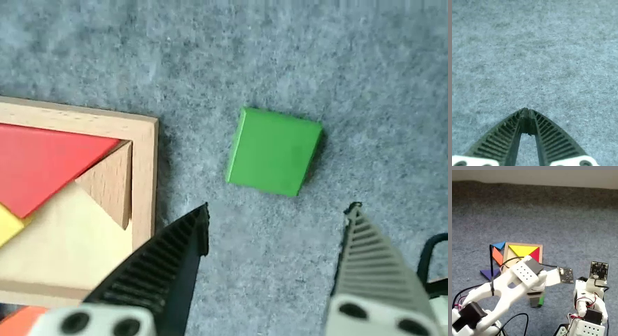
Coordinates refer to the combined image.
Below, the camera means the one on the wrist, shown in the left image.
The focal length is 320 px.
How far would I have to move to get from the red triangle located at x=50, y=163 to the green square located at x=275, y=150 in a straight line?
It comes to 100 mm.
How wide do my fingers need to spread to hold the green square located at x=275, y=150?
Around 35 mm, I'd say.
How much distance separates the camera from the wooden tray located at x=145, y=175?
I'd say 145 mm.
